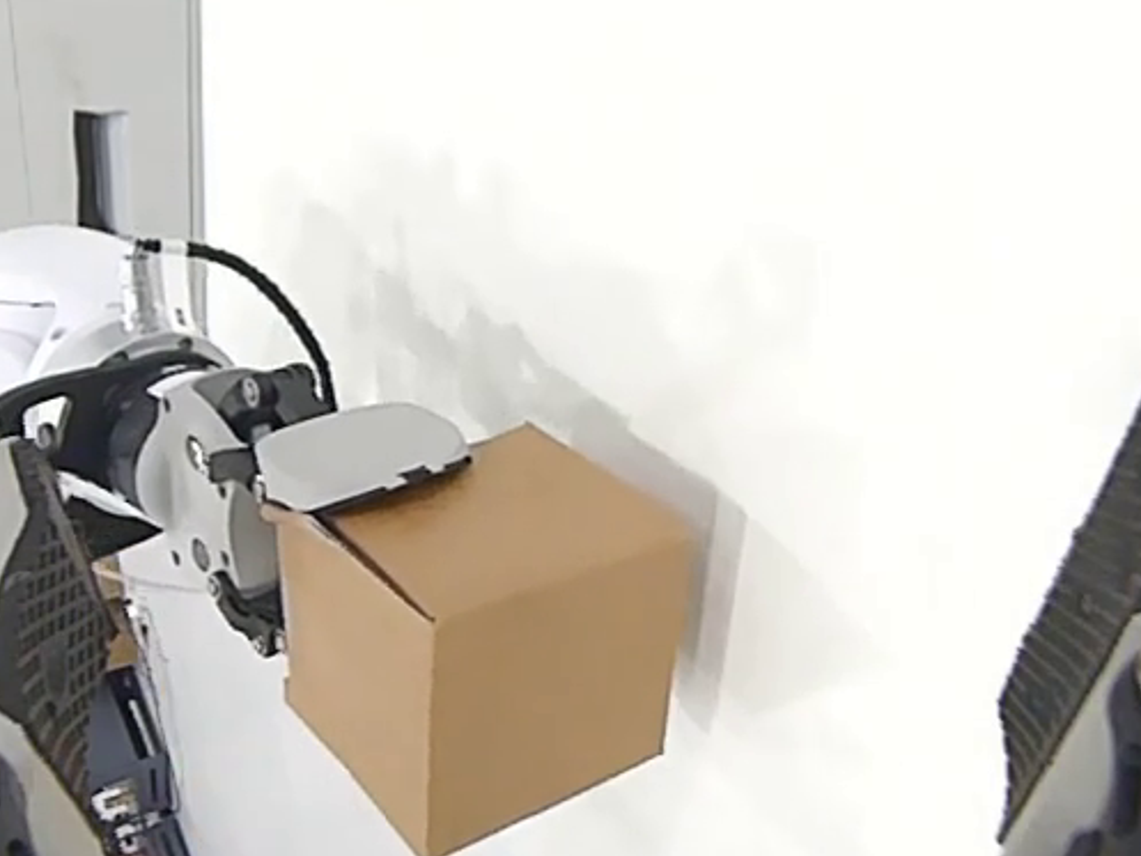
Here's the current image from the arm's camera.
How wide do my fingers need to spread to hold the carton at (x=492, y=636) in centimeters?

It measures about 9.5 cm.

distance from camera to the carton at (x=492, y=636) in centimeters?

I'd estimate 27.1 cm.

